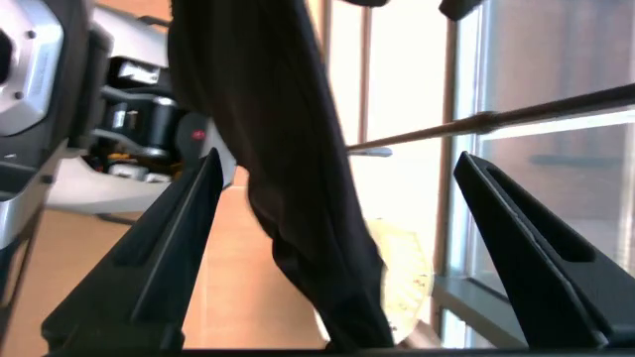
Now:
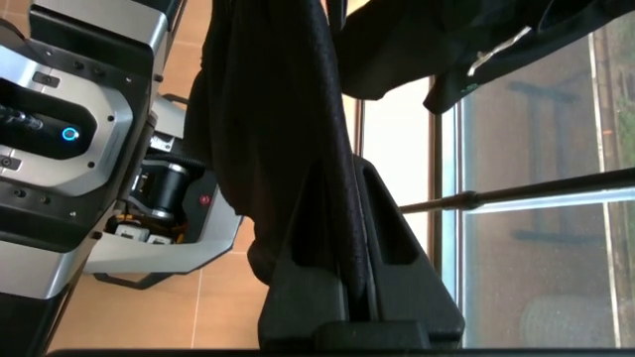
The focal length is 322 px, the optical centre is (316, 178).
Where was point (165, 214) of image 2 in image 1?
[159, 151]
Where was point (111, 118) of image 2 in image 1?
[32, 34]
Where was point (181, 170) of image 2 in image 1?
[170, 103]
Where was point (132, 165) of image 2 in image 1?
[87, 95]
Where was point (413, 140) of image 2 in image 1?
[427, 58]
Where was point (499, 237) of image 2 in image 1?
[517, 162]
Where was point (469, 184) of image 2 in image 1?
[489, 105]
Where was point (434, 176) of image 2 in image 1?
[450, 95]
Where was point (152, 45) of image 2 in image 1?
out of view
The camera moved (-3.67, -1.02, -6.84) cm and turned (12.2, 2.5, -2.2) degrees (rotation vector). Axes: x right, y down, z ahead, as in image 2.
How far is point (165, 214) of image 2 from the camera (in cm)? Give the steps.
In image 1: (159, 151)
Lens distortion: small
Without the rotation = (159, 151) rotated by (-12.2, -2.5, 2.2) degrees = (141, 214)
Shift in x = 141 − 165 = -24 px
Pixels from centre = 141 − 316 = -175 px
Depth = (focal length × move right − pixels from centre × move ahead) / shift = (322 × (-3.67) − (-175) × (-6.84)) / (-24) = (-1181.74 − 1197) / (-24) = -2378.74 / (-24) = 99.1 cm
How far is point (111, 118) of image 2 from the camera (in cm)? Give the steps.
In image 1: (32, 34)
Lens distortion: small
Without the rotation = (32, 34) rotated by (-12.2, -2.5, 2.2) degrees = (32, 96)
Shift in x = 32 − 111 = -79 px
Pixels from centre = 32 − 316 = -284 px
Depth = (focal length × move right − pixels from centre × move ahead) / shift = (322 × (-3.67) − (-284) × (-6.84)) / (-79) = (-1181.74 − 1942.56) / (-79) = -3124.3 / (-79) = 39.5 cm
